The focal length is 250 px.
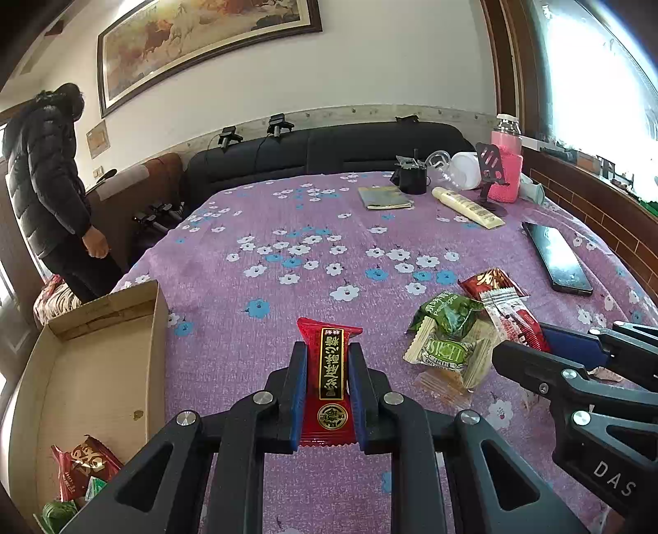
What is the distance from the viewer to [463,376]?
138 mm

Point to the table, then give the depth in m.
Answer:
(287, 229), 0.371 m

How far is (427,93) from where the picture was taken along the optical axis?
122.2cm

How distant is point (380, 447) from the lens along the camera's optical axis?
64 millimetres

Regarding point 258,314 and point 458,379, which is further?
point 258,314

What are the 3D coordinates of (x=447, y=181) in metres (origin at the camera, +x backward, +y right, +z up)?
(-0.459, 0.258, 0.215)

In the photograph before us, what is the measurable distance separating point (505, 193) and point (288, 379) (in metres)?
0.529

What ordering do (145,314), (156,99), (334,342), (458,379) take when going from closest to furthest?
1. (334,342)
2. (458,379)
3. (145,314)
4. (156,99)

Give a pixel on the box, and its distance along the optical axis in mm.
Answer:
(154, 328), 177 mm

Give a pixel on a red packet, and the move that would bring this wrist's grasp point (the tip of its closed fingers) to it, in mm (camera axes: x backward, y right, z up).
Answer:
(329, 382), offset (27, 2, -8)

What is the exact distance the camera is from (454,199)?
1.233ft

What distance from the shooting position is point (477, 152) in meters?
0.344

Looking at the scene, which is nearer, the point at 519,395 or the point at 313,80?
the point at 519,395

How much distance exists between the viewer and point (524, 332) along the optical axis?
0.333 ft

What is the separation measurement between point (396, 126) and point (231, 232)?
1.359 metres

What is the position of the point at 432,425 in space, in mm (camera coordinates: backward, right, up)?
(-67, 35, -46)

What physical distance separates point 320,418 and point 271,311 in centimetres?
15.2

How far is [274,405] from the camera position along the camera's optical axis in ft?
0.245

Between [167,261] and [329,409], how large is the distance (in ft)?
1.159

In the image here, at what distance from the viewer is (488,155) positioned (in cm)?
34.3
